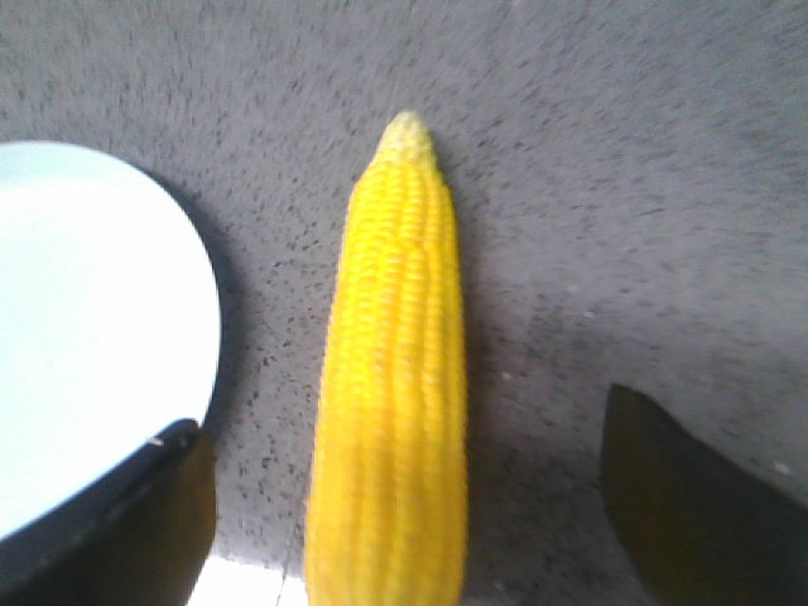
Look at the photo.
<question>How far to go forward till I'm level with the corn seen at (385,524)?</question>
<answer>Approximately 47 millimetres.</answer>
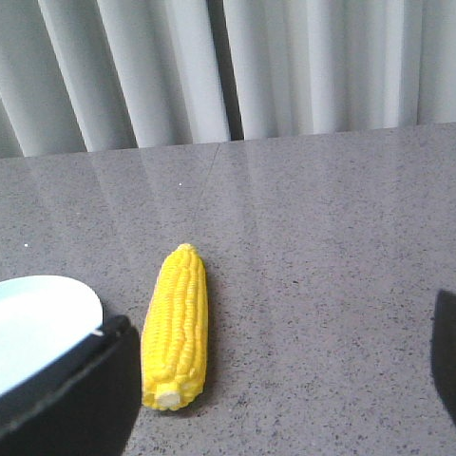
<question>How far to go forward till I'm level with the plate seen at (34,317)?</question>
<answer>Approximately 274 millimetres.</answer>
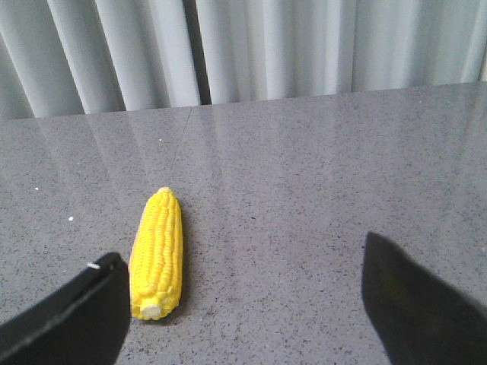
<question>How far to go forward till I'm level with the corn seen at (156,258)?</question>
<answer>Approximately 193 millimetres.</answer>
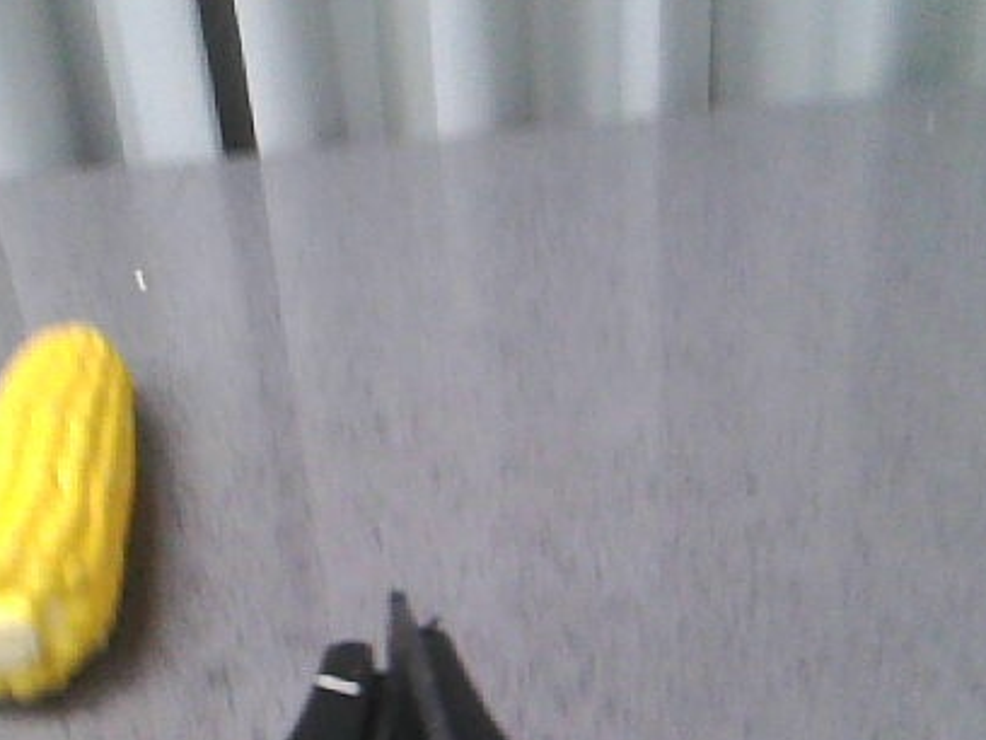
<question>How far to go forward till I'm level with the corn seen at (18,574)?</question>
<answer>Approximately 153 millimetres.</answer>
